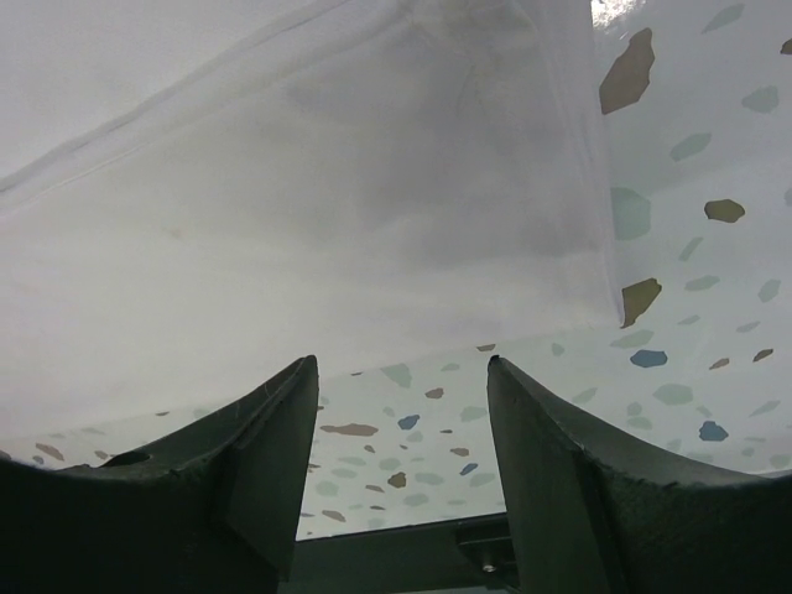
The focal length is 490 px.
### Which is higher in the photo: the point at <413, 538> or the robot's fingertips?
the robot's fingertips

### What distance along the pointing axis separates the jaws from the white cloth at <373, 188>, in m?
0.053m

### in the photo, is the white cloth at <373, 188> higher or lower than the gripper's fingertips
higher

